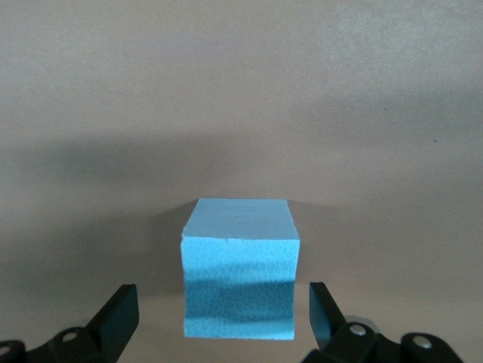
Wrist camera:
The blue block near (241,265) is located 41 mm from the end effector's fingertips.
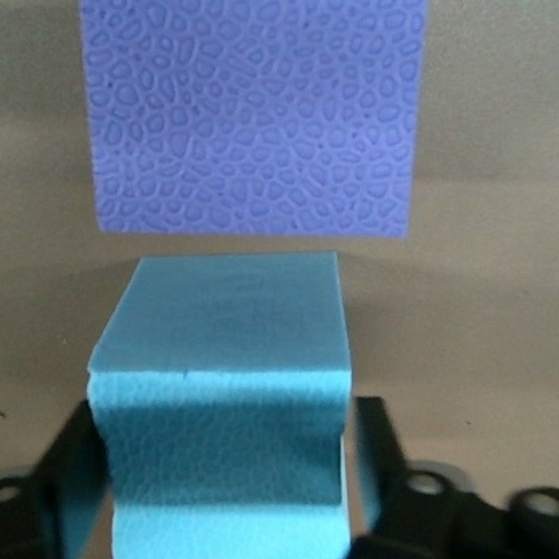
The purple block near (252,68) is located 94 mm from the end effector's fingertips.
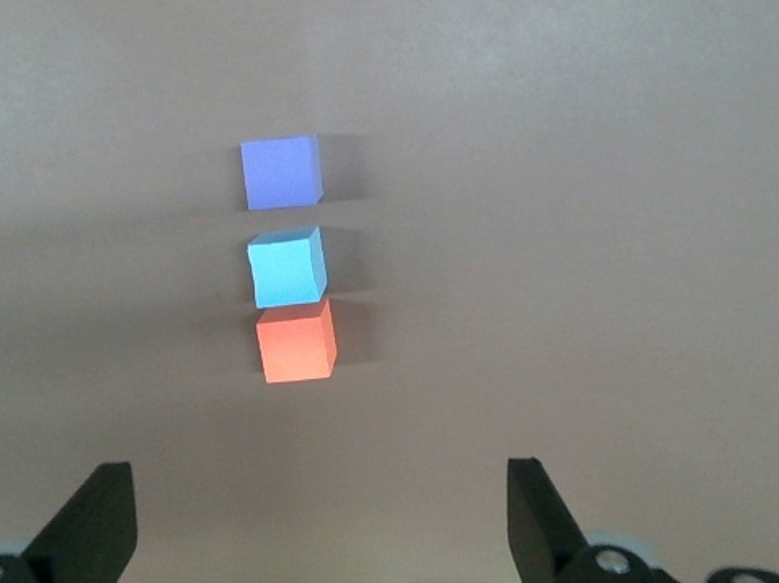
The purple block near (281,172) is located 410 mm from the end effector's fingertips.
